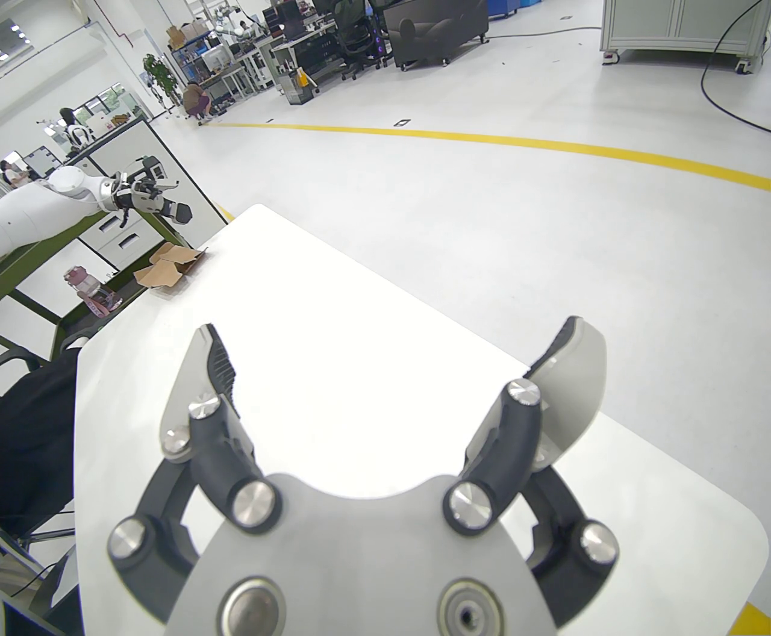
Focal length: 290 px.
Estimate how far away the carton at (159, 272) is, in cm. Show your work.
True span ≈ 12.5 cm
Edge pixels: (146, 286), (185, 247)
Span in the image = √((185 - 146)² + (286 - 247)²) = 55 px
Distance from the camera = focal length · true span / span in the image = 290 · 12.5 / 55 = 65.9 cm
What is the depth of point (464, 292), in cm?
114.6
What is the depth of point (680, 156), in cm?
119.9
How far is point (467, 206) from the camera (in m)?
1.457
